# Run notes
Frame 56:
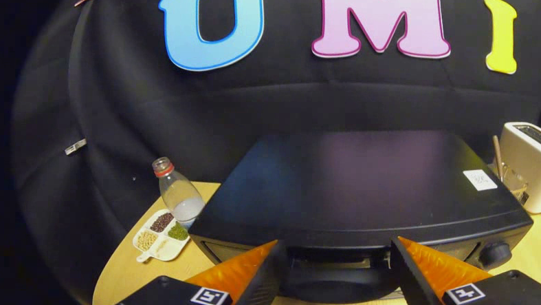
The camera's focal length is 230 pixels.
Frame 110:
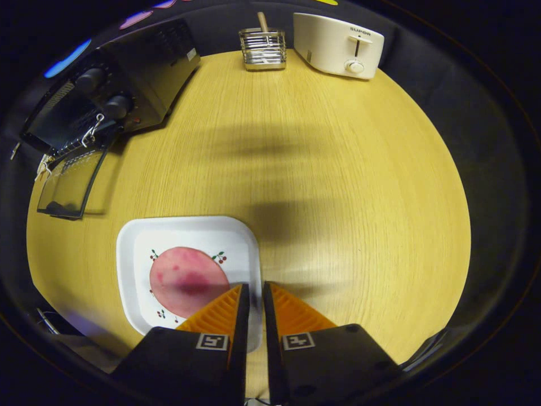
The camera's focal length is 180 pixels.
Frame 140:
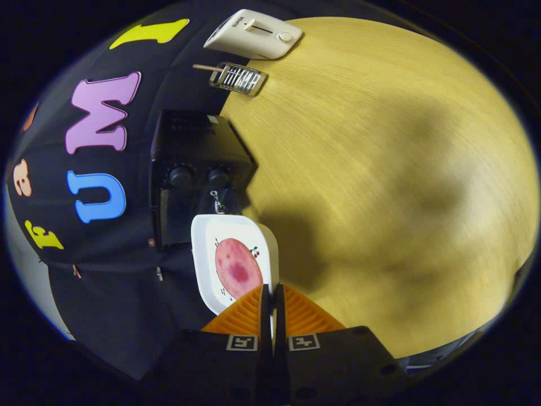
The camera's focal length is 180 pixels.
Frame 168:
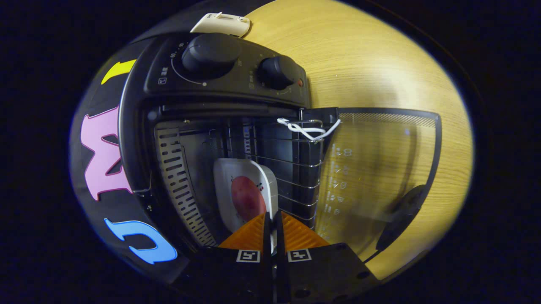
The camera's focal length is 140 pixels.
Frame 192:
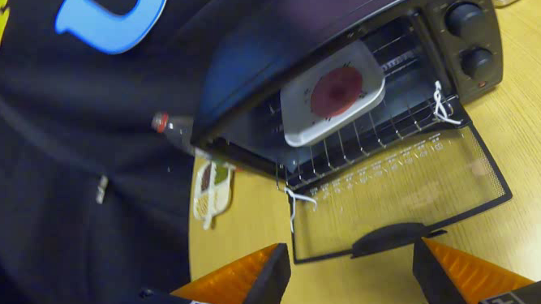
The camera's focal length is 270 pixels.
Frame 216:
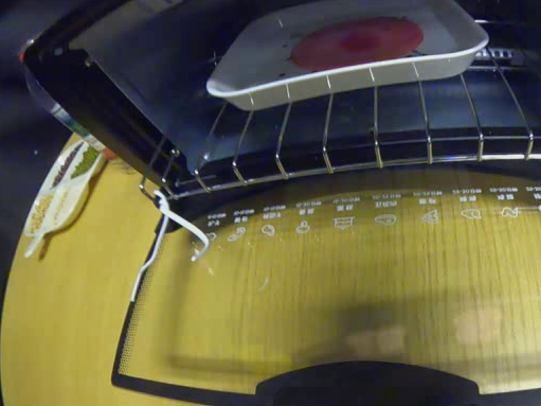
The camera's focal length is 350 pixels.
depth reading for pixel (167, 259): 242 millimeters.
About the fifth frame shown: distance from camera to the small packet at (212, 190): 591 millimeters.
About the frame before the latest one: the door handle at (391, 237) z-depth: 276 millimeters.
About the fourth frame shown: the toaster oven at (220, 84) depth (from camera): 71 millimeters.
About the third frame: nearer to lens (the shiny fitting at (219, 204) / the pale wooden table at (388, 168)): The pale wooden table.
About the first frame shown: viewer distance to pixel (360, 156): 259 millimeters.
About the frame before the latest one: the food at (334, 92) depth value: 318 millimeters.
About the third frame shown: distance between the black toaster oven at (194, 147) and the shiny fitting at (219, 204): 126 millimeters.
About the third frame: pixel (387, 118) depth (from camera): 158 millimeters.
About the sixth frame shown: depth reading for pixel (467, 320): 142 millimeters.
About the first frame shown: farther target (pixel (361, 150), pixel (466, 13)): Pixel (466, 13).
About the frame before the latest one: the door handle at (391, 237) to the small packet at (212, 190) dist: 415 millimeters.
